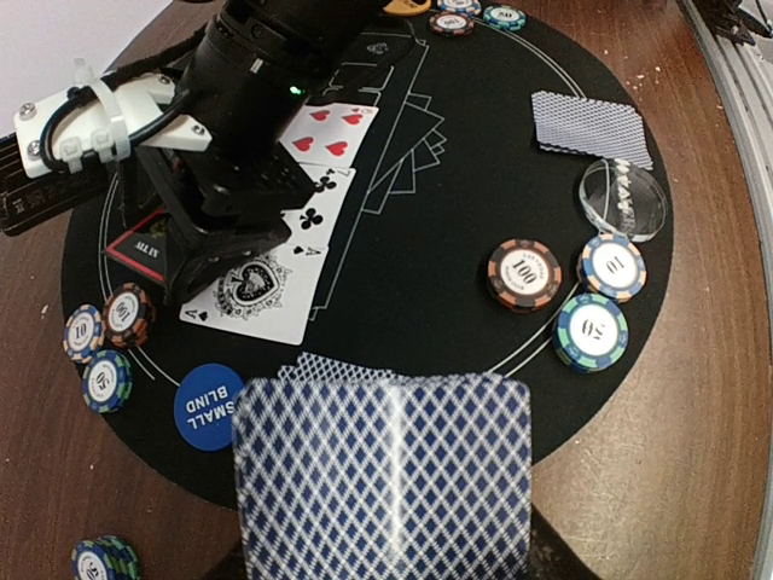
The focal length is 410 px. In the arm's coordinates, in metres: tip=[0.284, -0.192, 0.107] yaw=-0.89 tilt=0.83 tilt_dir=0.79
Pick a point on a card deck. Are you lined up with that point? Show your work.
Card deck: pixel (381, 477)
Where the gripper would land if lowered vertically: (401, 512)
Gap right in the image ≈ 0.000 m
Gap up in the image ≈ 0.010 m
Image right, in the arm's axes = (cos(yaw), sin(yaw)) = (cos(-0.89), sin(-0.89)) = (0.629, -0.777)
Image up, in the arm's axes = (-sin(yaw), cos(yaw)) = (0.777, 0.629)
Move = gap right × image right + gap up × image up = 0.000 × (0.629, -0.777) + 0.010 × (0.777, 0.629) = (0.008, 0.006) m
Goal = tip + move = (0.284, -0.192) + (0.008, 0.006) = (0.292, -0.186) m
Distance to move = √(0.008² + 0.006²) = 0.010 m
Lined up (within 0.02 m)? 0.010 < 0.02, so yes
